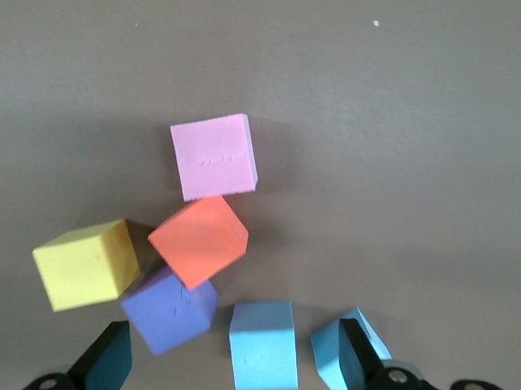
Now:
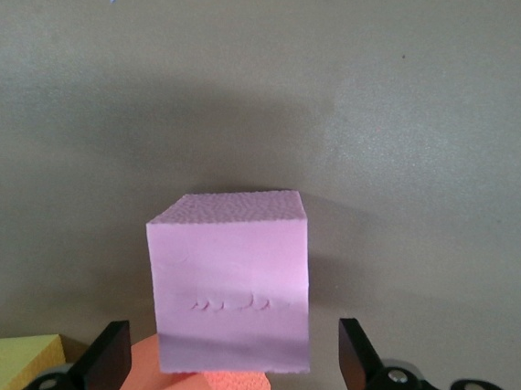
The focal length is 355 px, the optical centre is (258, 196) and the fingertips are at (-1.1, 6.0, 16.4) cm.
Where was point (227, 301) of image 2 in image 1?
[211, 159]
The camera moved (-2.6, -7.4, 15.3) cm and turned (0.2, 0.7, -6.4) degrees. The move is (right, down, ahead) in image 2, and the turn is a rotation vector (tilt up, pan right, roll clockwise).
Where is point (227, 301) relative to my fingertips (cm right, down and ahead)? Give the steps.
Match in image 1: (211, 159)
Lens distortion: small
Corrected for the turn = (211, 159) rotated by (-0.2, -0.7, 6.4) degrees = (211, 155)
Shift in y = 155 − 301 = -146 px
Pixels from centre = 155 − 196 = -41 px
Depth = (focal length × move down − pixels from centre × move ahead) / shift = (355 × (-7.4) − (-41) × 15.3) / (-146) = (-2627 − (-627.3)) / (-146) = -1999.7 / (-146) = 13.7 cm
Right of the camera = (x − centre x) × depth / focal length = (227 − 258) × 13.7 / 355 = -1.2 cm
Down from the camera = (y − centre y) × depth / focal length = (301 − 196) × 13.7 / 355 = 4.1 cm
From the fingertips = (right, down, depth) − fingertips = (-1.2, 4.1, 13.7) − (-1.1, 6.0, 16.4) = (-0.1, -1.9, -2.7) cm
Between the fingers? no
